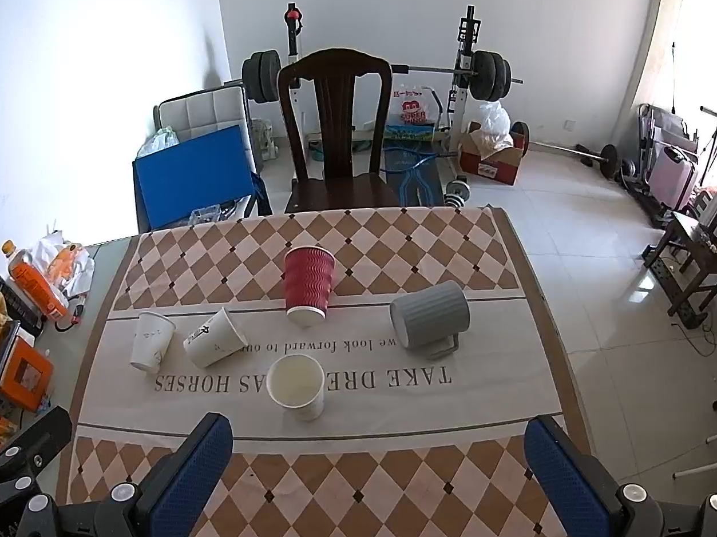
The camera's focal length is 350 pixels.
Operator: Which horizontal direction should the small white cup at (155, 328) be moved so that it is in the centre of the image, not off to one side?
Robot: Right
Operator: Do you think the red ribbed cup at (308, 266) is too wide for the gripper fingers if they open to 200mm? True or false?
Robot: False
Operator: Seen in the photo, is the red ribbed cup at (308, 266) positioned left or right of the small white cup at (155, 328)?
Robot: Right
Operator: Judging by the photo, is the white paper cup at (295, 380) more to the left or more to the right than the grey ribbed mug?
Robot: Left
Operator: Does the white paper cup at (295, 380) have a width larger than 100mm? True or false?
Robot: False
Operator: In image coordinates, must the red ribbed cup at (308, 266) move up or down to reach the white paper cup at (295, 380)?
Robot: Down
